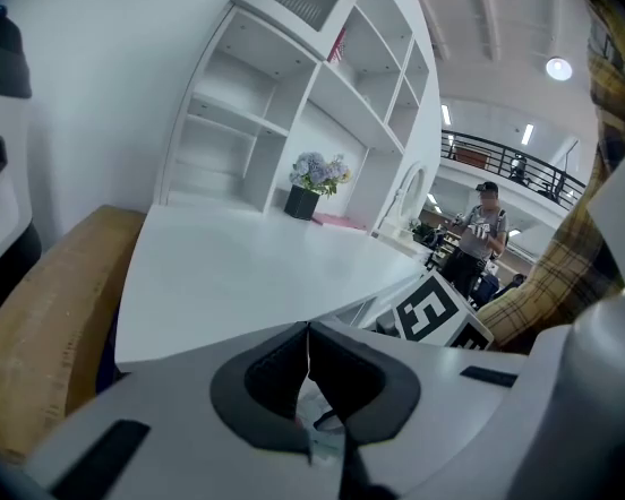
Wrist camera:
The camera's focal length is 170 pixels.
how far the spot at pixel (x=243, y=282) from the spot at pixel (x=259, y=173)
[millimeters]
420 millimeters.
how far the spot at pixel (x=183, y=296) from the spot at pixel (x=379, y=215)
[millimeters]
1003 millimeters.
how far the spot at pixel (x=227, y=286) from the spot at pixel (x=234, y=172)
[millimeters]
544 millimeters.
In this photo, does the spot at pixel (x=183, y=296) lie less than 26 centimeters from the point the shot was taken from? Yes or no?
Yes.
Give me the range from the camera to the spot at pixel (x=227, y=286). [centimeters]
18.3 centimeters.
